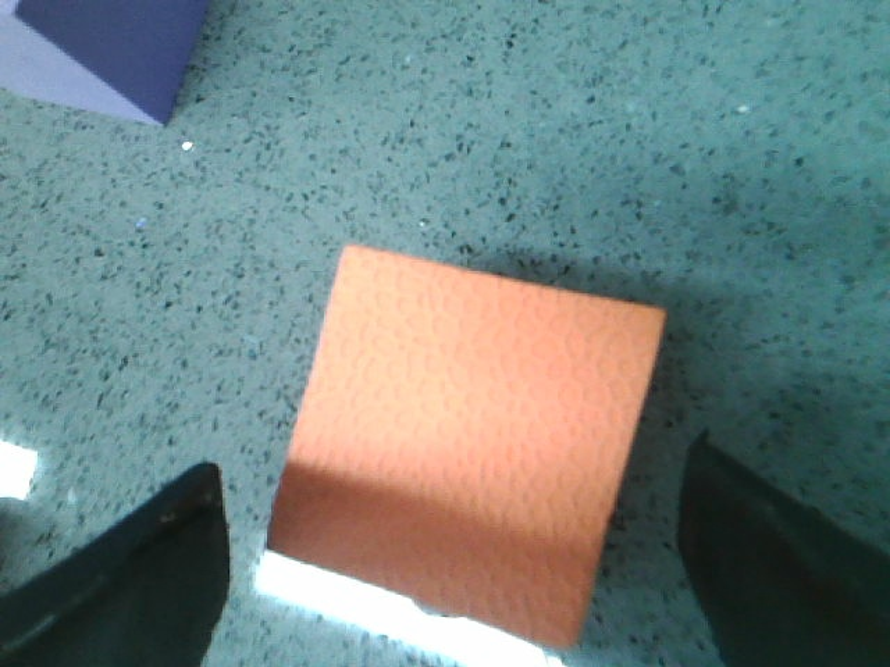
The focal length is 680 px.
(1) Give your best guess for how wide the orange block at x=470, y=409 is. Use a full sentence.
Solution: Side to side, the width of the orange block at x=470, y=409 is about 5.7 centimeters.
